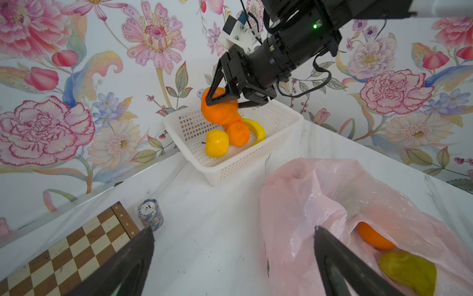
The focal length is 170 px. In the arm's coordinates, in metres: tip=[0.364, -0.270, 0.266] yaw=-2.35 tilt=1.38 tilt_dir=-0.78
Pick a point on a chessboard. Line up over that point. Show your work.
Chessboard: at (64, 256)
Where the gripper would land: below the picture
Error right in the picture ≈ -0.292 m
Error up in the picture ≈ 0.070 m
Picture right, in the arm's axes = (cos(yaw), sin(yaw)) = (cos(-2.35), sin(-2.35)) = (-0.703, -0.711)
Picture up, in the arm's axes = (-sin(yaw), cos(yaw)) = (0.711, -0.703)
Move = error right · picture right + error up · picture up = -0.292 · (-0.703, -0.711) + 0.070 · (0.711, -0.703) = (0.255, 0.158) m
Goal = tip + move = (0.364, -0.270) + (0.255, 0.158) = (0.619, -0.112) m
Distance to move = √(0.255² + 0.158²) = 0.300 m
Lined up already (within 0.02 m)? 0.300 ≥ 0.02, so no
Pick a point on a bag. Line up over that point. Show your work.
Bag: at (307, 194)
Where the gripper would land: below the picture
Error right in the picture ≈ 0.104 m
Error up in the picture ≈ 0.101 m
Picture right, in the arm's axes = (cos(yaw), sin(yaw)) = (cos(-2.35), sin(-2.35)) = (-0.703, -0.711)
Picture up, in the arm's axes = (-sin(yaw), cos(yaw)) = (0.711, -0.703)
Move = error right · picture right + error up · picture up = 0.104 · (-0.703, -0.711) + 0.101 · (0.711, -0.703) = (-0.001, -0.145) m
Goal = tip + move = (0.364, -0.270) + (-0.001, -0.145) = (0.363, -0.415) m
Distance to move = √((-0.001)² + (-0.145)²) = 0.145 m
Lined up already (within 0.02 m)? 0.145 ≥ 0.02, so no
